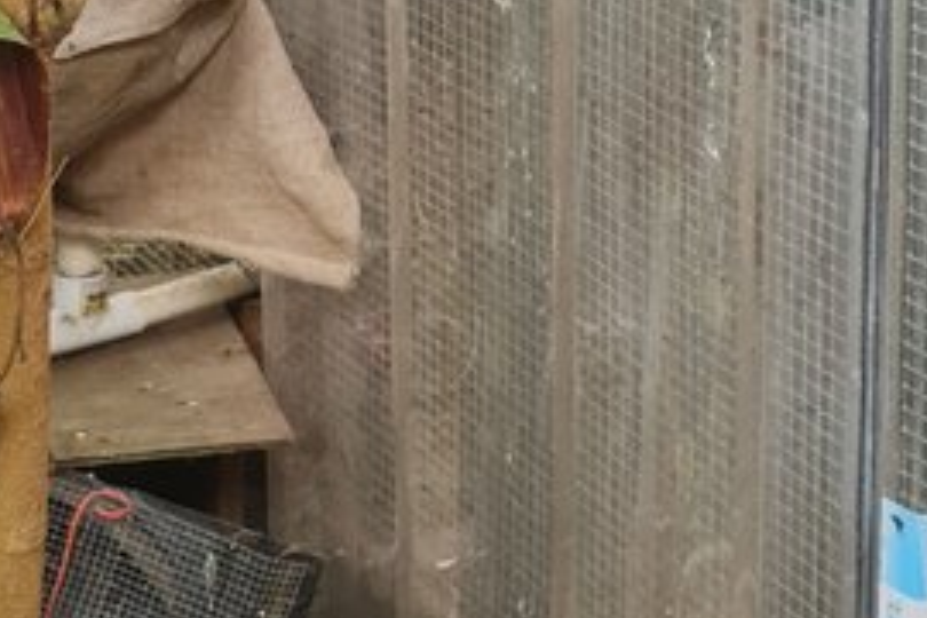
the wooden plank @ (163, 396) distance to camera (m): 3.83
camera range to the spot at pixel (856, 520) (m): 3.02
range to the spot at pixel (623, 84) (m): 3.23
